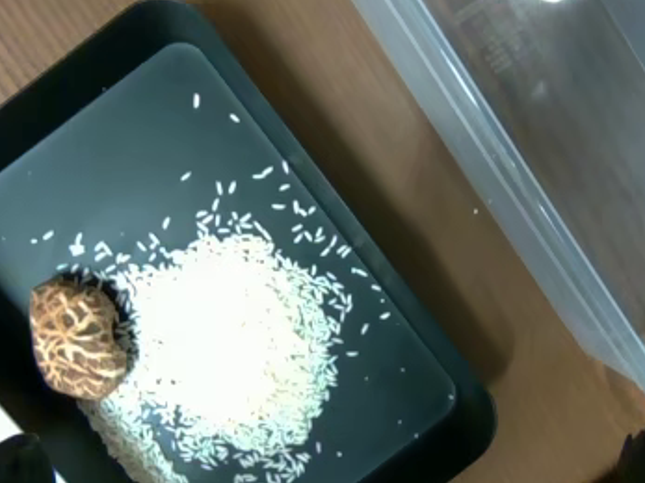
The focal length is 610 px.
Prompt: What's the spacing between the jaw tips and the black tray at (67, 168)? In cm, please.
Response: 26.9 cm

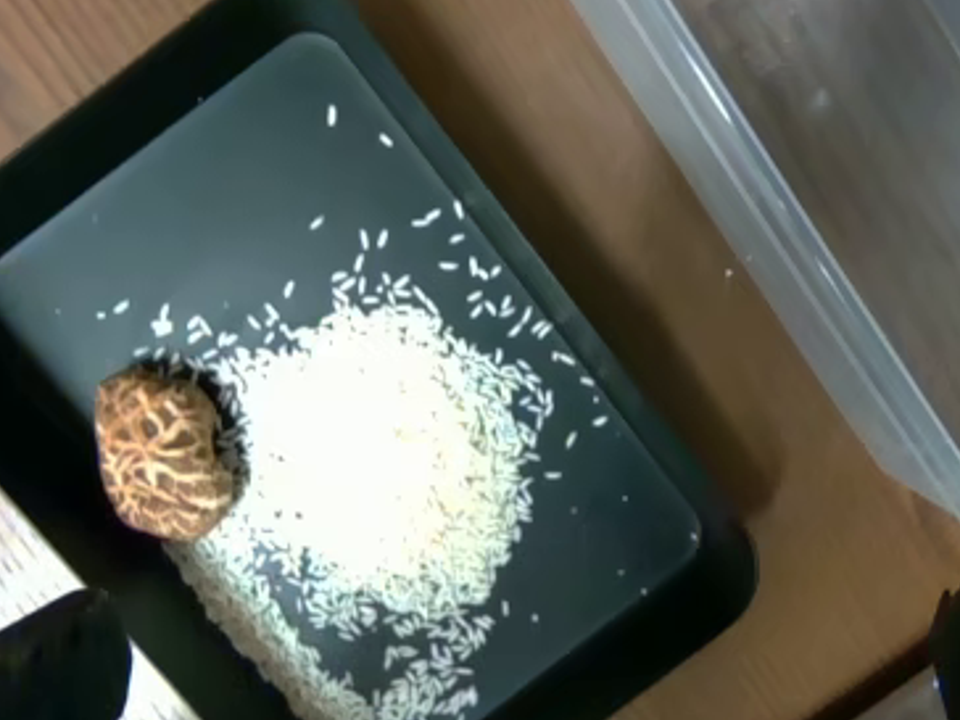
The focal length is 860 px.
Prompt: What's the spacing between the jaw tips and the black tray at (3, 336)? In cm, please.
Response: 29.4 cm

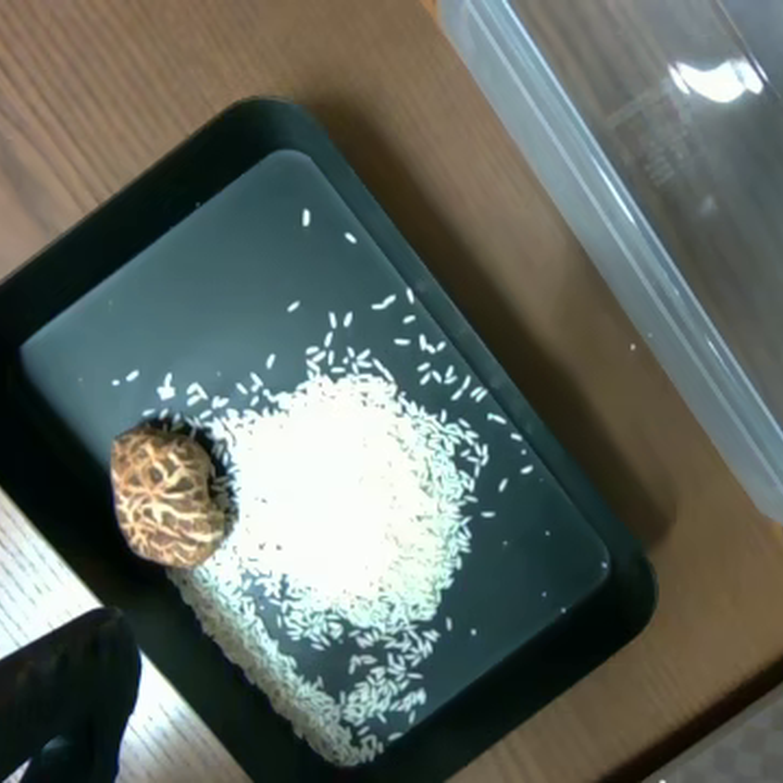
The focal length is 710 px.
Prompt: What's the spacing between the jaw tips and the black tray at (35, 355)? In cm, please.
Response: 29.6 cm

